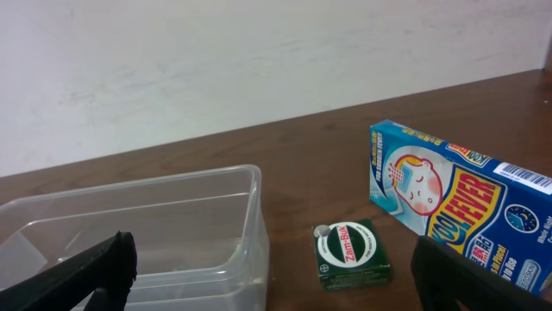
- the round label @ [346, 246] from gripper fingertips: 20 centimeters.
- the blue box @ [472, 201] range from camera: 22 centimeters.
- the blue box @ [472, 201] L-R distance from jaws: 16 centimeters right.
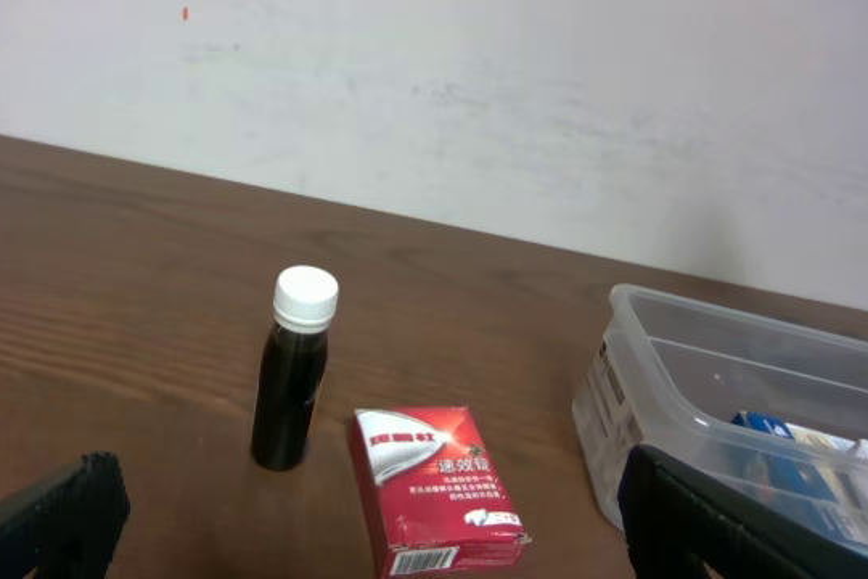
- the bottle @ [294, 361] from gripper fingertips: 16 centimeters.
- the red carton @ [444, 523] range from camera: 24 centimeters.
- the red carton @ [444, 523] L-R distance from jaws: 4 centimeters right.
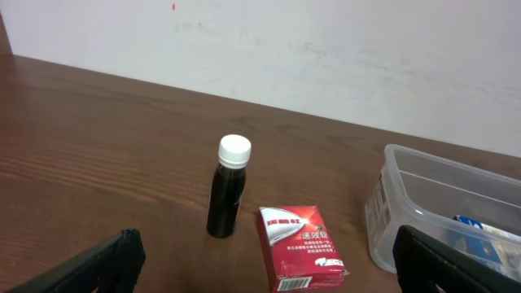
- the red carton @ [304, 264] from gripper fingertips: 17 centimeters.
- the dark bottle @ [229, 182] range from camera: 25 centimeters.
- the dark bottle @ [229, 182] L-R distance from jaws: 3 centimeters left.
